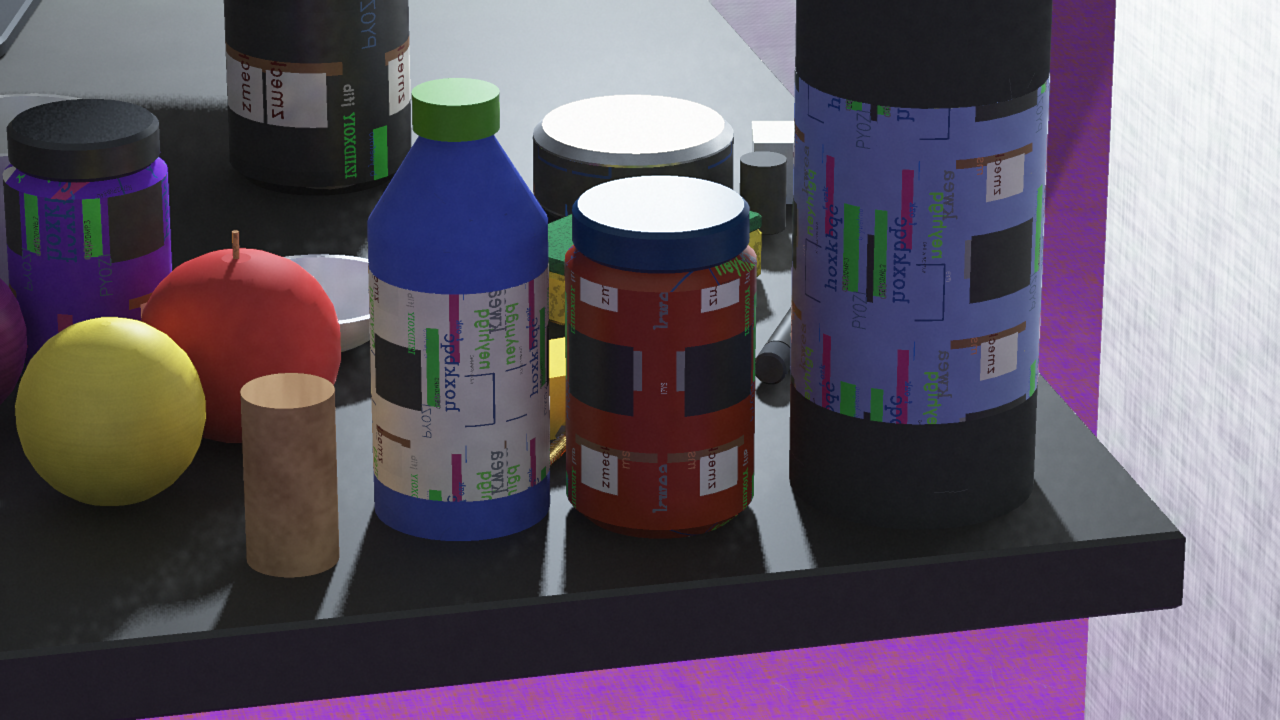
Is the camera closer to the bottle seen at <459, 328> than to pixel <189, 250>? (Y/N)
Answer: Y.
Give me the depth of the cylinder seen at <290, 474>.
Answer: 4.6 ft.
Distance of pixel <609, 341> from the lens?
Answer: 4.7 ft.
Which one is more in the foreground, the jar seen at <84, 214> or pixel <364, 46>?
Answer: The jar seen at <84, 214>.
